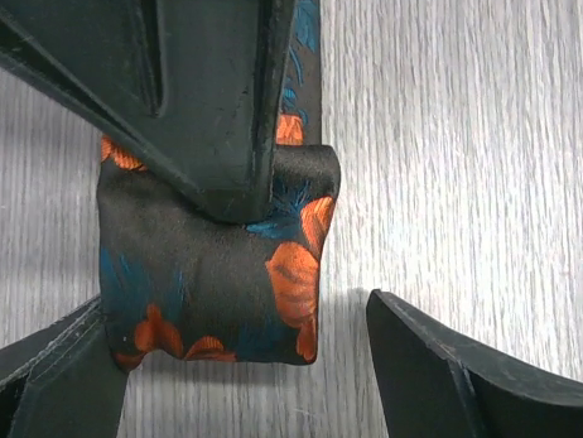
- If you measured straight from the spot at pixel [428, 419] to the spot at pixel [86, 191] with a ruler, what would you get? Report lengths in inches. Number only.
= 4.8
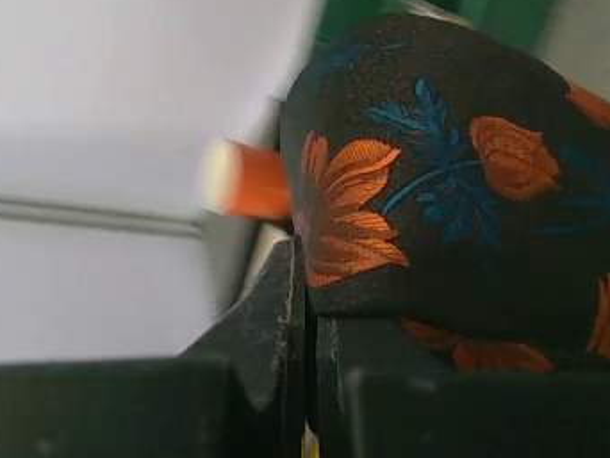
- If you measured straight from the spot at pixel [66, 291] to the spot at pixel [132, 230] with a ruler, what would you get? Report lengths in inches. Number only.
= 6.0
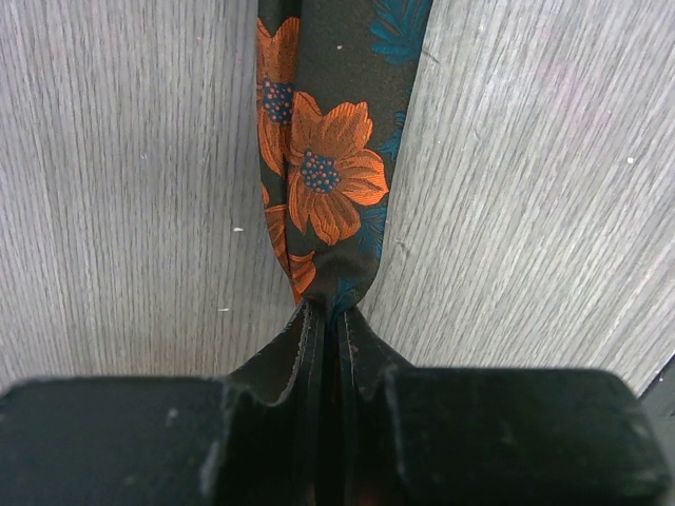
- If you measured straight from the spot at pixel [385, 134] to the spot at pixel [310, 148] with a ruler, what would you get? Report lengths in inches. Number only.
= 0.8
